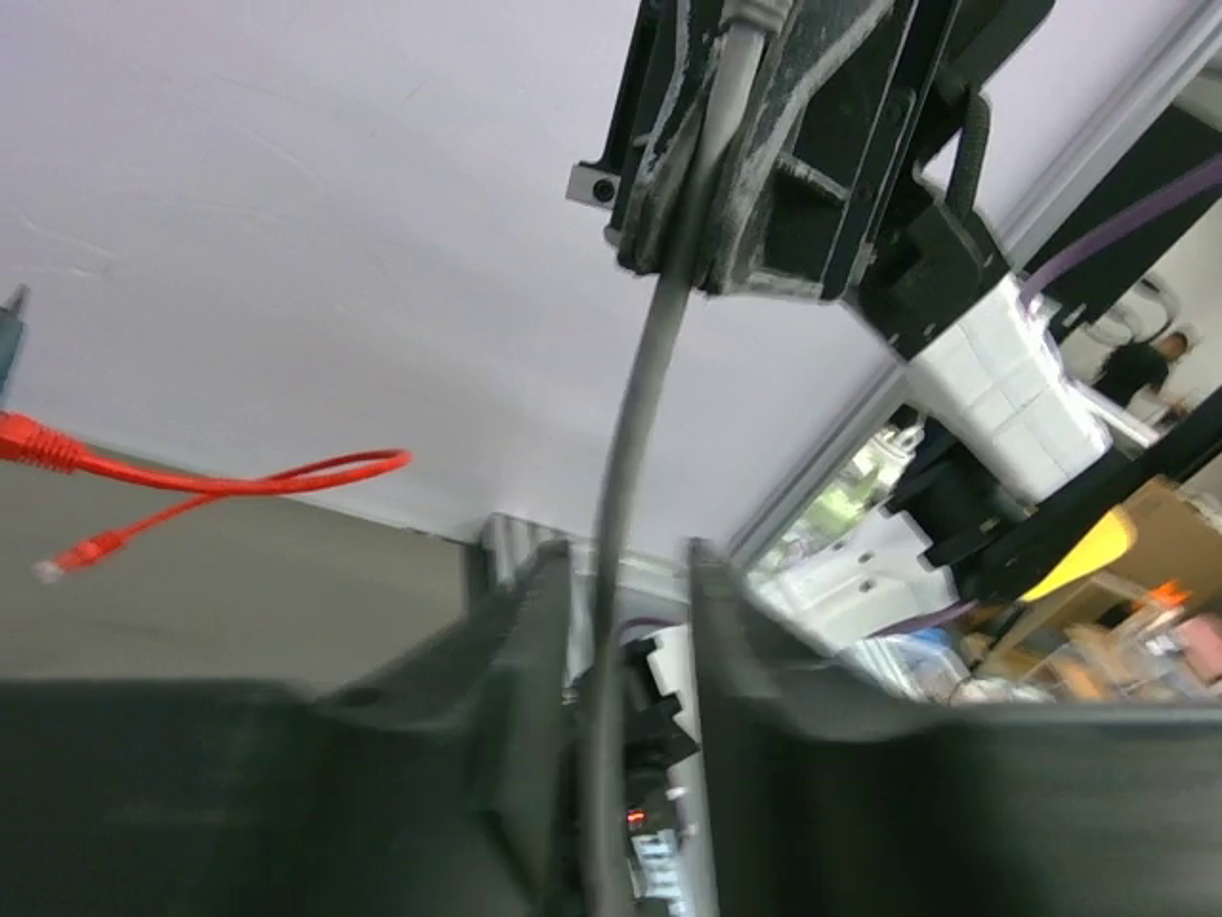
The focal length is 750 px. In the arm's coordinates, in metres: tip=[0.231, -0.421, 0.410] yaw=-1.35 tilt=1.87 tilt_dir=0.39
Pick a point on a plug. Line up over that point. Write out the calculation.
Plug: at (6, 339)
Spot straight below the gripper: below the picture
Offset right in the picture ≈ -0.182 m
Offset up in the picture ≈ 0.104 m
Picture right, in the arm's axes = (cos(yaw), sin(yaw)) = (cos(-1.35), sin(-1.35)) = (0.219, -0.976)
Picture up, in the arm's axes = (-sin(yaw), cos(yaw)) = (0.976, 0.219)
Move = offset right × picture right + offset up × picture up = -0.182 × (0.219, -0.976) + 0.104 × (0.976, 0.219) = (0.062, 0.200) m
Goal = tip + move = (0.231, -0.421) + (0.062, 0.200) = (0.293, -0.221) m
Length of the move = √(0.062² + 0.200²) = 0.209 m
Lined up to begin with (within 0.02 m)? 0.209 ≥ 0.02, so no
